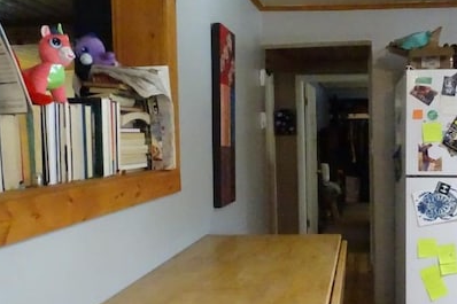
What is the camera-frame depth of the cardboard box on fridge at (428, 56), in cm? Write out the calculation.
Edge pixels: (407, 56), (453, 56)
Real span across the view ≈ 23.8 cm
Apparent span = 453 - 407 = 46 px
Focal length ≈ 490 px
Distance from the camera = focal length × real span / apparent span = 490 × 23.8 / 46 = 253.5 cm
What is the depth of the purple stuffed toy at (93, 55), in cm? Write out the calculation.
Edge pixels: (75, 73), (114, 54)
Real span across the view ≈ 13.3 cm
Apparent span = √((114 - 75)² + (73 - 54)²) = 43 px
Distance from the camera = focal length × real span / apparent span = 490 × 13.3 / 43 = 151.6 cm
